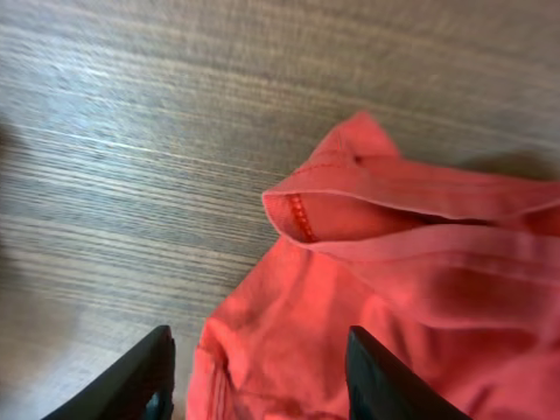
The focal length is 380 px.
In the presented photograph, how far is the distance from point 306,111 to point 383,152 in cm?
3.3

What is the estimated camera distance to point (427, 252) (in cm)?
14.5

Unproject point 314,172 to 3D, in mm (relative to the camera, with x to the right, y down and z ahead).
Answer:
(13, -14, 143)

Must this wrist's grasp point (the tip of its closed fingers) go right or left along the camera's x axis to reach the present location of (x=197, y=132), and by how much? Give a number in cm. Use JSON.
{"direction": "left", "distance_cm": 2.6}

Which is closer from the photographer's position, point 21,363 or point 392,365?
point 392,365

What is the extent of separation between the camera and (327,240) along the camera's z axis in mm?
143

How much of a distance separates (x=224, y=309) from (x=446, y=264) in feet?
0.29

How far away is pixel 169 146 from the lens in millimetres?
143

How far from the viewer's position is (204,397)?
0.15 metres

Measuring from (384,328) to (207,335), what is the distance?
70mm

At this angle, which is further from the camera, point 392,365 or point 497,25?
point 497,25

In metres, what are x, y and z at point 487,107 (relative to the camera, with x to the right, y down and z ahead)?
(0.079, -0.039, 0.147)

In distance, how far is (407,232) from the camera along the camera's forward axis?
14.3cm

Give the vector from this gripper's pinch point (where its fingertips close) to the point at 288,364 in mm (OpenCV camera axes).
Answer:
(9, 26, 53)

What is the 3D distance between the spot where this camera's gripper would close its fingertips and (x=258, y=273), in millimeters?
55

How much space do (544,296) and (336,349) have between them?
3.28 inches

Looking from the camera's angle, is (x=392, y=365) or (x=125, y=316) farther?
(x=125, y=316)

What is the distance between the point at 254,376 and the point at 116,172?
0.10m

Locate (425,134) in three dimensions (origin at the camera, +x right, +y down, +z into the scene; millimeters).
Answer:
(55, -29, 147)

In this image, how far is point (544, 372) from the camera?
0.507 feet

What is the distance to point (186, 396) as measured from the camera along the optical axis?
0.16m

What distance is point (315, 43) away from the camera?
0.14 meters

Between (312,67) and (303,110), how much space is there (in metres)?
0.02

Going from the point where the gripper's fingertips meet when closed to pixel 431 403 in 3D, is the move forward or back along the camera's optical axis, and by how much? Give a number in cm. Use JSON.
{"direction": "back", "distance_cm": 3.5}

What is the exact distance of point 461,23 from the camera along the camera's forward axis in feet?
0.47
